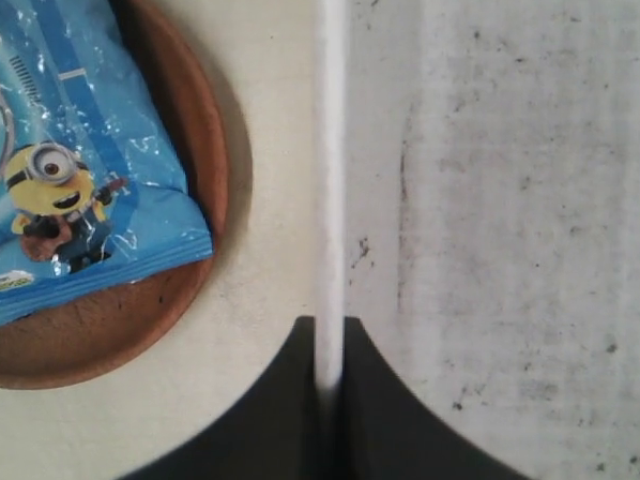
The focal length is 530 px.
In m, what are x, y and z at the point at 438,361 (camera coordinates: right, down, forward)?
(0.041, 0.042, 0.184)

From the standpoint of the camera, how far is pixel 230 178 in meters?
0.180

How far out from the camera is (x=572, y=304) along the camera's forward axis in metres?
0.177

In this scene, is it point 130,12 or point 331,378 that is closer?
point 331,378

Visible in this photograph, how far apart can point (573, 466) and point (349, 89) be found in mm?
149

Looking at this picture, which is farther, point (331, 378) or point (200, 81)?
point (200, 81)

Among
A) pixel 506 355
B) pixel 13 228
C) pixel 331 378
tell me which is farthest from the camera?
pixel 506 355

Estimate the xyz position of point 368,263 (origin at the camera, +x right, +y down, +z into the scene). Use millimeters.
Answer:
(17, 8, 181)

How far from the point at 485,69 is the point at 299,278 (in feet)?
0.300

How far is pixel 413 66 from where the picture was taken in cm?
16.9

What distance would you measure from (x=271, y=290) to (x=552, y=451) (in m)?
0.111

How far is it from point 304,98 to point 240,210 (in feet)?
0.144

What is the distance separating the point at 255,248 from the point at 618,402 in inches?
5.21

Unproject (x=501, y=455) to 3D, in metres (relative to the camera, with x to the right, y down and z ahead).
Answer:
(0.063, 0.075, 0.188)

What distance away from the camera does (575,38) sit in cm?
16.3

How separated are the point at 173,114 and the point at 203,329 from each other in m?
0.077

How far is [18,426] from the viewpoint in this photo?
206 millimetres

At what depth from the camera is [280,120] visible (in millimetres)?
175

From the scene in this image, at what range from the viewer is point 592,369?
180 millimetres

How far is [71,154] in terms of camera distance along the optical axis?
0.509 ft

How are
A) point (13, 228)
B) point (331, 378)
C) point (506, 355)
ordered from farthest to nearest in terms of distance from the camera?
point (506, 355) > point (13, 228) > point (331, 378)

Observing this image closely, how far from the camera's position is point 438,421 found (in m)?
0.077
